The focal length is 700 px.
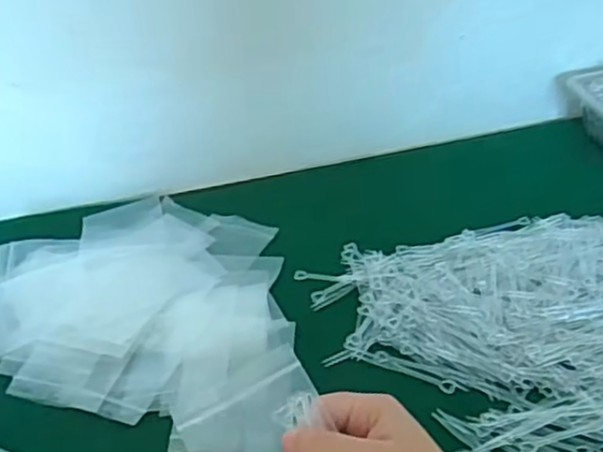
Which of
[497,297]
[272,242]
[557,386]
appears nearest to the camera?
[557,386]

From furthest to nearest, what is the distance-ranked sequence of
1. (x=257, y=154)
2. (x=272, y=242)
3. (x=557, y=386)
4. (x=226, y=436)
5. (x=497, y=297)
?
(x=257, y=154) → (x=272, y=242) → (x=497, y=297) → (x=557, y=386) → (x=226, y=436)

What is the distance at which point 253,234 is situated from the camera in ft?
2.26

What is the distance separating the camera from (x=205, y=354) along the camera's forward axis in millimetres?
543

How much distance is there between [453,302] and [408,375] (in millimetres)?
78

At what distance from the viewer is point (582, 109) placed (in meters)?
0.78

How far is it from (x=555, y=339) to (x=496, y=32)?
0.41m

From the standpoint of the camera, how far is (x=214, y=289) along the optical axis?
0.60 metres

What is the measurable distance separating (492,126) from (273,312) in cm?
37.3

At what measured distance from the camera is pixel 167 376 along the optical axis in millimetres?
541

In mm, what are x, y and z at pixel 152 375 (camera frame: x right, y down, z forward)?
(-115, 117, 545)

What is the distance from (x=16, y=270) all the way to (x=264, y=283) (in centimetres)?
23.1

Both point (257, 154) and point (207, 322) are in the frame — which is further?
point (257, 154)

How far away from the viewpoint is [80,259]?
0.66m

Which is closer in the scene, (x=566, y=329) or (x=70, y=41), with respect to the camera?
(x=566, y=329)

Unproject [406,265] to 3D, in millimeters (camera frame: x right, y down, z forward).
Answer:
(94, 36, 615)

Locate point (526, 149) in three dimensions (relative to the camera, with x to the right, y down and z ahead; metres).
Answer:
(0.261, -0.087, 0.809)

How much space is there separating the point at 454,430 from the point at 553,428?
6.7 cm

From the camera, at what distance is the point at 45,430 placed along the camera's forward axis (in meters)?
0.52

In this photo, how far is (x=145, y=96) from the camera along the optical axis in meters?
0.78

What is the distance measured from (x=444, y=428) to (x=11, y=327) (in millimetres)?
373

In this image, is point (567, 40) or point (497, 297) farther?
point (567, 40)

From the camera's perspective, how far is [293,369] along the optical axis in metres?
0.41
